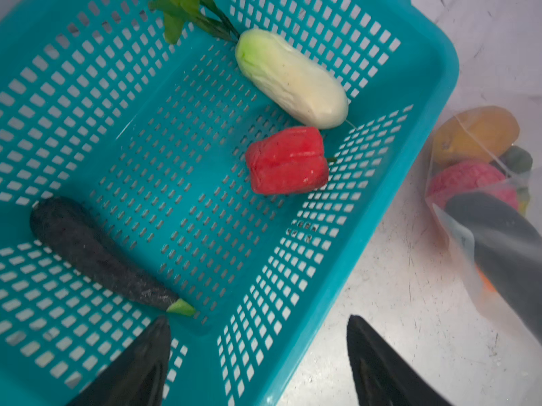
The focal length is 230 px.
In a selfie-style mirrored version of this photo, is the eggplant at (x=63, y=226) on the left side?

no

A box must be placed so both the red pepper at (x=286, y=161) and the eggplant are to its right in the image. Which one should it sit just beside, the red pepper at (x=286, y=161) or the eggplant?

the eggplant

